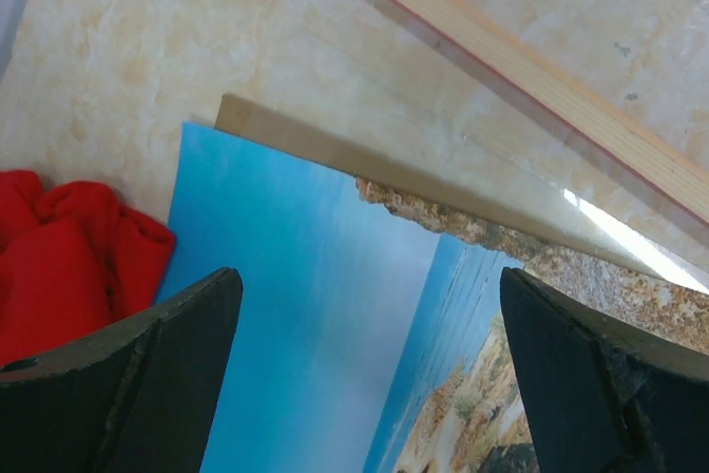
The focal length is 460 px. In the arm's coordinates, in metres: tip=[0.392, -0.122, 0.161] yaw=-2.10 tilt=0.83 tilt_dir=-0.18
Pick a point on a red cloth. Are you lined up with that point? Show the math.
Red cloth: pixel (39, 262)
Where the gripper would land, going straight down: (446, 231)
Error right in the picture ≈ -0.244 m
Error up in the picture ≈ -0.022 m
Picture right, in the arm's axes = (cos(yaw), sin(yaw)) = (cos(-2.10), sin(-2.10)) = (-0.505, -0.863)
Picture up, in the arm's axes = (-sin(yaw), cos(yaw)) = (0.863, -0.505)
Move = error right × picture right + error up × picture up = -0.244 × (-0.505, -0.863) + (-0.022) × (0.863, -0.505) = (0.104, 0.222) m
New position = tip + move = (0.392, -0.122) + (0.104, 0.222) = (0.496, 0.100) m
Length of the move = √(0.104² + 0.222²) = 0.245 m
Lined up (within 0.02 m)? 0.245 ≥ 0.02, so no
